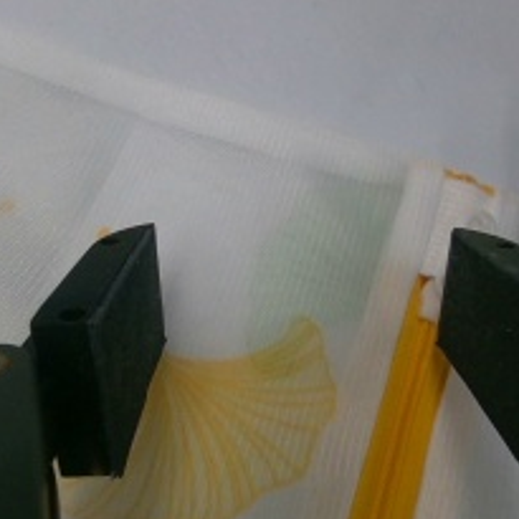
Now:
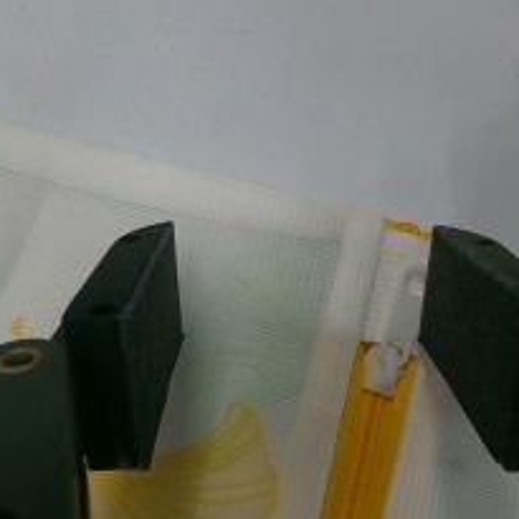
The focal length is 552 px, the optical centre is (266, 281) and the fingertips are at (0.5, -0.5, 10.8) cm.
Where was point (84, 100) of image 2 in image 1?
[171, 47]
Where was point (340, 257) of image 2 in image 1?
[402, 201]
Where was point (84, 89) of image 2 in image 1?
[171, 39]
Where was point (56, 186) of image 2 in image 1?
[143, 118]
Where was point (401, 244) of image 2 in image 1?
[459, 193]
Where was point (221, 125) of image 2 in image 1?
[294, 79]
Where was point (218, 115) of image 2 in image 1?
[292, 70]
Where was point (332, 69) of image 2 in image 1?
[399, 40]
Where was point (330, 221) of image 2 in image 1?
[393, 169]
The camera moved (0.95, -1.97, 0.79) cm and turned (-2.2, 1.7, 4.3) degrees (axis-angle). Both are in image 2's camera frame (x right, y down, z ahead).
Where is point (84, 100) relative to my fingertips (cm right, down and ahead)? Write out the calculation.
In image 1: (171, 47)
Lens distortion: small
Without the rotation = (171, 47) rotated by (2.2, -1.7, -4.3) degrees = (134, 29)
Parallax in y = 29 - 100 = -71 px
Pixels from centre = 29 - 281 = -252 px
Depth = (focal length * move down - pixels from centre * move ahead) / parallax = (552 * (-1.97) - (-252) * 0.79) / (-71) = (-1087.44 - (-199.08)) / (-71) = -888.36 / (-71) = 12.5 cm
Right of the camera = (x - centre x) * depth / focal length = (84 - 266) * 12.5 / 552 = -4.1 cm
Down from the camera = (y - centre y) * depth / focal length = (100 - 281) * 12.5 / 552 = -4.1 cm
Offset = (right, down, depth) - fingertips = (-4.1, -4.1, 12.5) - (0.5, -0.5, 10.8) = (-4.6, -3.6, 1.7) cm
Is that point where the fingertips would close? no
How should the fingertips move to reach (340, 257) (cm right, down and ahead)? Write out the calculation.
In image 1: (402, 201)
Lens distortion: small
Without the rotation = (402, 201) rotated by (2.2, -1.7, -4.3) degrees = (378, 170)
Parallax in y = 170 - 257 = -87 px
Pixels from centre = 170 - 281 = -111 px
Depth = (focal length * move down - pixels from centre * move ahead) / parallax = (552 * (-1.97) - (-111) * 0.79) / (-87) = (-1087.44 - (-87.69)) / (-87) = -999.75 / (-87) = 11.5 cm
Right of the camera = (x - centre x) * depth / focal length = (340 - 266) * 11.5 / 552 = 1.5 cm
Down from the camera = (y - centre y) * depth / focal length = (257 - 281) * 11.5 / 552 = -0.5 cm
Offset = (right, down, depth) - fingertips = (1.5, -0.5, 11.5) - (0.5, -0.5, 10.8) = (1.0, 0.0, 0.7) cm
Is that point where the fingertips would close? maybe
